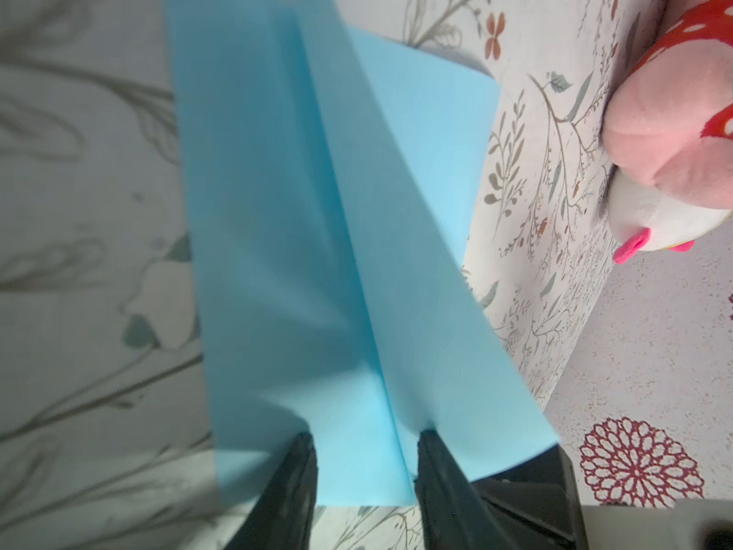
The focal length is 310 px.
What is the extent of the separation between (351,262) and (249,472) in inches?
2.34

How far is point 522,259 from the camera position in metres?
0.184

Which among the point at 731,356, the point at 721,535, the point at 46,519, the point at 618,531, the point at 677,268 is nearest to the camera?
the point at 46,519

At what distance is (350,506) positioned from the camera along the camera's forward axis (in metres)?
0.135

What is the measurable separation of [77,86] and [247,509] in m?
0.098

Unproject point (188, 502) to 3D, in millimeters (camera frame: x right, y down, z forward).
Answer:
(-42, 50, 73)

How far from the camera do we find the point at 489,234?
13.8 cm

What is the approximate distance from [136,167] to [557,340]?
0.473 metres

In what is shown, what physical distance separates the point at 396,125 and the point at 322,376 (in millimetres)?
67

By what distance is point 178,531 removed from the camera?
0.243 feet

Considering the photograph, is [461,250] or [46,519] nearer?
[46,519]

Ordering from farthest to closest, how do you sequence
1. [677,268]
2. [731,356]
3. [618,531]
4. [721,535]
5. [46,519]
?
[677,268] > [731,356] > [618,531] > [721,535] > [46,519]

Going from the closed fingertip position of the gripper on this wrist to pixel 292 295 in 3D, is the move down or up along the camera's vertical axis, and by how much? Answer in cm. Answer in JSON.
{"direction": "up", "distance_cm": 4.6}

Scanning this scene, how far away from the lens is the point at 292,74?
0.056m

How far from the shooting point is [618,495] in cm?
56.6

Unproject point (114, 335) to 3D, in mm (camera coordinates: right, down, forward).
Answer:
(-41, 9, 51)

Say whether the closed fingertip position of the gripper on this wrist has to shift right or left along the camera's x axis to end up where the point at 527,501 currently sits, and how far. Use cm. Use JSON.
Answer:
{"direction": "right", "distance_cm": 7.3}

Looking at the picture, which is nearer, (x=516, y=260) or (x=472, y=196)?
(x=472, y=196)

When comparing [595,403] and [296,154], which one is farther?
[595,403]

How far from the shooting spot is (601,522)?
0.154 metres

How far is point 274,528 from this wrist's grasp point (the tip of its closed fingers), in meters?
0.038

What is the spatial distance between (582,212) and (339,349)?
0.257 m

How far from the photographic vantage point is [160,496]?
0.220ft

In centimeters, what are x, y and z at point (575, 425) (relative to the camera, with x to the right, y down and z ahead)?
(42.8, 28.7, 62.4)

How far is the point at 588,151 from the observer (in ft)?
0.676

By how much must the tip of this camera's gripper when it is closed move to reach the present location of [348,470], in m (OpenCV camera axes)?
(-0.007, 0.020, 0.025)

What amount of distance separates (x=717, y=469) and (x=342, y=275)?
784 millimetres
